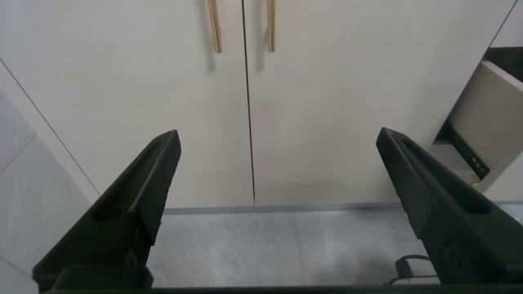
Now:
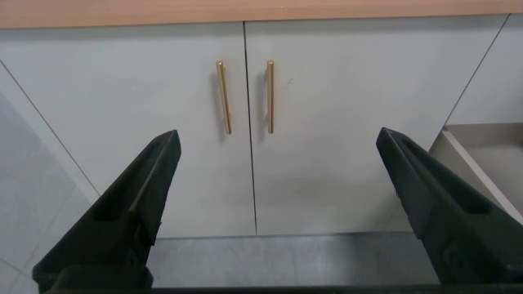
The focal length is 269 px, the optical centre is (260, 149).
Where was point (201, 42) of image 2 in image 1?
out of view
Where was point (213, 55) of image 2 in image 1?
out of view
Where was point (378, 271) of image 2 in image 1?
[395, 248]
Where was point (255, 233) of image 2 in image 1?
[253, 204]
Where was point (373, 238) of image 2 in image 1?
[388, 212]
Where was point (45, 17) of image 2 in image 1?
out of view
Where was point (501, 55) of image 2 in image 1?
out of view
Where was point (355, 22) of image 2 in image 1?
out of view
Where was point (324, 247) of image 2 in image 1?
[332, 222]
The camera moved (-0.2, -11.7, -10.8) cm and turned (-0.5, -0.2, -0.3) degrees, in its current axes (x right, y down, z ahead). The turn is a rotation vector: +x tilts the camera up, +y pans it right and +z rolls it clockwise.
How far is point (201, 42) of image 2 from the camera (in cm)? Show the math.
In image 1: out of view, so can't triangulate
Depth: about 43.8 cm
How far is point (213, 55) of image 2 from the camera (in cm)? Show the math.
In image 1: out of view, so can't triangulate
Depth: about 45.5 cm
